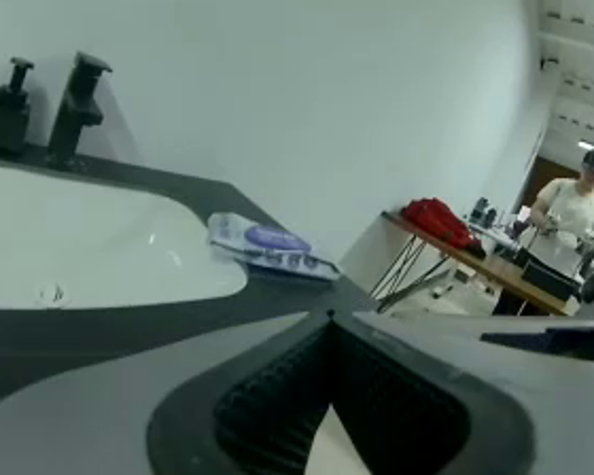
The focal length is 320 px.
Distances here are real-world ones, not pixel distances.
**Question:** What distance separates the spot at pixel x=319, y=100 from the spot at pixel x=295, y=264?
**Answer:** 54.8 centimetres.

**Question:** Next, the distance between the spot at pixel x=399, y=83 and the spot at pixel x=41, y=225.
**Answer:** 114.1 centimetres.

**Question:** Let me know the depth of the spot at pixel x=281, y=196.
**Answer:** 96.0 centimetres.

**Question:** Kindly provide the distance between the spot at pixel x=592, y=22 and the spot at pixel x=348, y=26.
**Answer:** 286.7 centimetres.

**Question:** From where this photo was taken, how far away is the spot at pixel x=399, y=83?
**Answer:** 105.1 centimetres.

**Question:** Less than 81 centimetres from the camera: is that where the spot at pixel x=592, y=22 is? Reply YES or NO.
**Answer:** NO.

